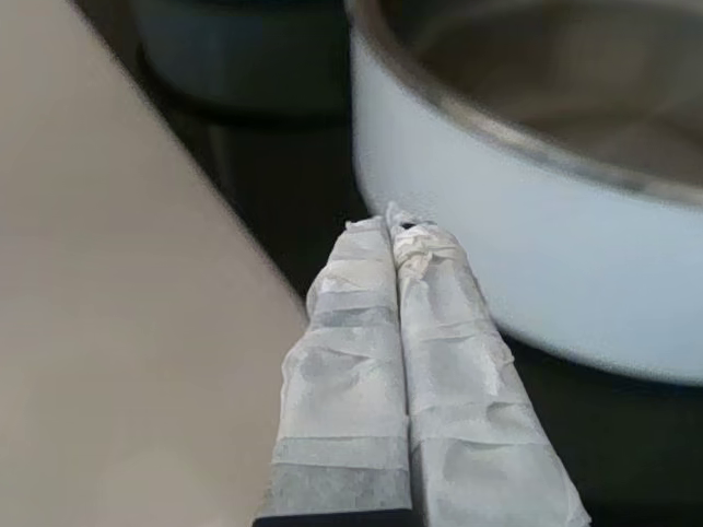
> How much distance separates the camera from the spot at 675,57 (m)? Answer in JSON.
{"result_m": 0.455}
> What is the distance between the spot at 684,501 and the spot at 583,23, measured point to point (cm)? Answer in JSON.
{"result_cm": 32.0}
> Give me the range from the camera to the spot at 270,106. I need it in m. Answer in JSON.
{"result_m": 0.464}
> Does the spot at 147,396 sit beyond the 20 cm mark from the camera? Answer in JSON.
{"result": true}
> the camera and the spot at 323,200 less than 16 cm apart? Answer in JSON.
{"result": false}
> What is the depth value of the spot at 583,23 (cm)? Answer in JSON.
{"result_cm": 46.7}
